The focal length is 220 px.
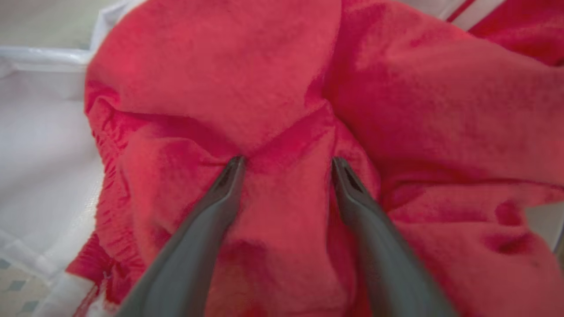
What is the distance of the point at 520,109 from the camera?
0.074m

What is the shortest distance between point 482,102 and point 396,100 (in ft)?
0.101

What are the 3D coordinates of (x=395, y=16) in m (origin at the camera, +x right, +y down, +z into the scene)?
(0.053, -0.063, 0.100)

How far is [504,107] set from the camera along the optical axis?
7.6 cm

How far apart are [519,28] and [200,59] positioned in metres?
0.144

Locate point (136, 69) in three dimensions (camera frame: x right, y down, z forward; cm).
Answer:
(-6.4, -3.5, 9.1)

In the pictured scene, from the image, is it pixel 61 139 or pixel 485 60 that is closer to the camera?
pixel 485 60

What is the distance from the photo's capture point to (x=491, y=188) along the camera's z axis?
0.261ft

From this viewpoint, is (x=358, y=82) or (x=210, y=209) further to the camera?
(x=358, y=82)

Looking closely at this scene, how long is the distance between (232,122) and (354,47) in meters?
0.072

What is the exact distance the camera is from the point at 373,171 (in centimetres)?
11.0

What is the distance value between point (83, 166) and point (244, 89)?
10.3 centimetres

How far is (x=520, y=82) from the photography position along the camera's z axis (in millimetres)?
73

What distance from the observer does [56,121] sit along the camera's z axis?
0.099 meters

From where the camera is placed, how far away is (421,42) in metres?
0.099

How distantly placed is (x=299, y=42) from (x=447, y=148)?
0.258ft

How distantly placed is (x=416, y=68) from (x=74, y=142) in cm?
17.2

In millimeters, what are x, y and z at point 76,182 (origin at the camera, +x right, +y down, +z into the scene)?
(-115, 18, 114)

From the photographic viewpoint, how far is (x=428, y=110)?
91mm

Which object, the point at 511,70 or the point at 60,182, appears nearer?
the point at 511,70

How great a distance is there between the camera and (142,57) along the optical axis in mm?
91
